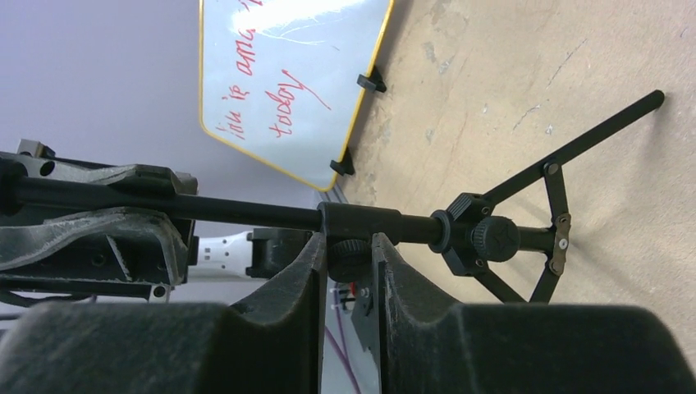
Could you say whether the tripod leg located at column 651, row 102 or the whiteboard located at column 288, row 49 is closer to the end effector tips? Return JSON.
=> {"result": "tripod leg"}
